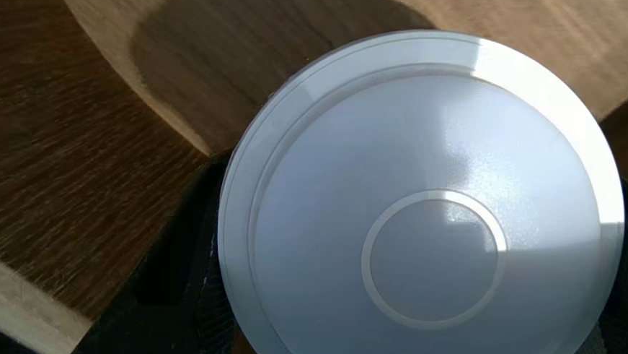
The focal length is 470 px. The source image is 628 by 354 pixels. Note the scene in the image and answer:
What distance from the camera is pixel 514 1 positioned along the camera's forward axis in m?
0.170

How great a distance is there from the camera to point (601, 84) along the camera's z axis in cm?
17.6

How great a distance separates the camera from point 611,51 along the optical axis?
6.68 inches

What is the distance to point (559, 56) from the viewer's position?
0.572 ft

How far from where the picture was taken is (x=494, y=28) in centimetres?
17.4

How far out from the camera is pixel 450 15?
174mm
